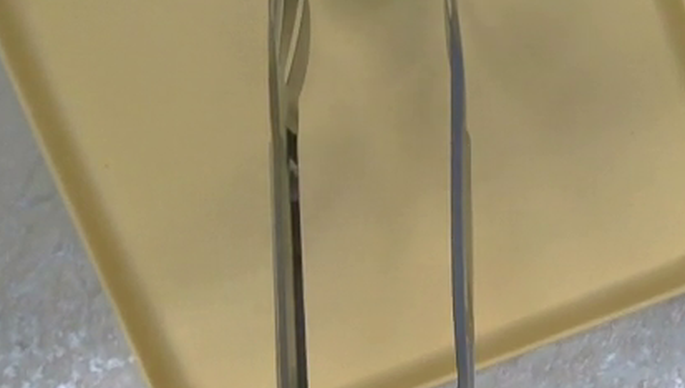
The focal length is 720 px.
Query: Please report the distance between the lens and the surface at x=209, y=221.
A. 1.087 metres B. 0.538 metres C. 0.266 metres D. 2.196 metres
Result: C.
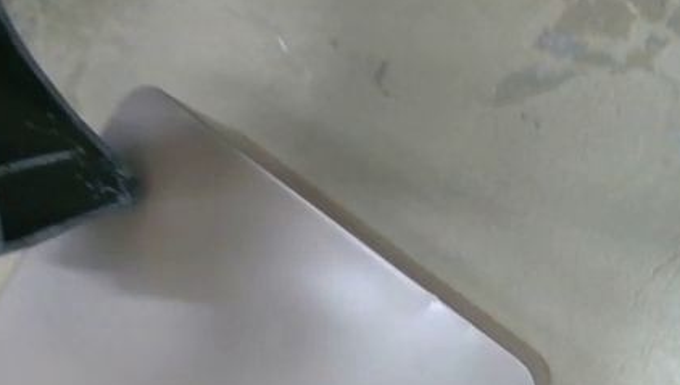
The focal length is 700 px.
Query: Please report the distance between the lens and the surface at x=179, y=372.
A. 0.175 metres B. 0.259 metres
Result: B.
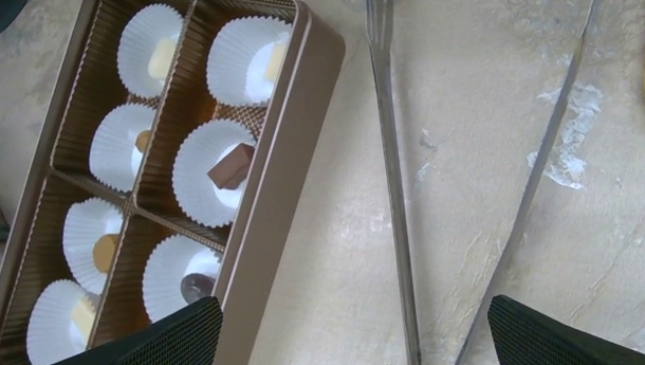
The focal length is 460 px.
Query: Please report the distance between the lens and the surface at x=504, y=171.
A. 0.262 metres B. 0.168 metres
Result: A.
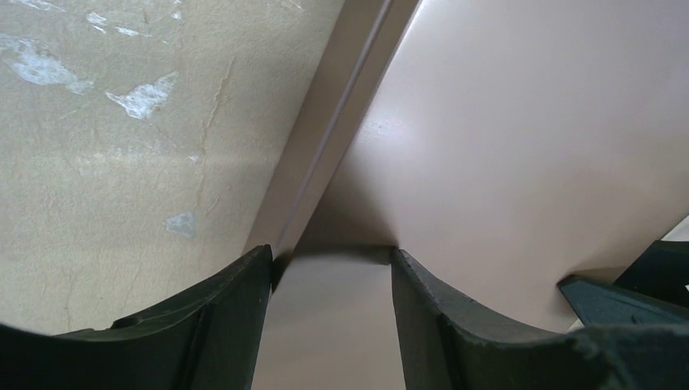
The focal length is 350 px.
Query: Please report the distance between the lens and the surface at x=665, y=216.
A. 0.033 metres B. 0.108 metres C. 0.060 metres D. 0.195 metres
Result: D.
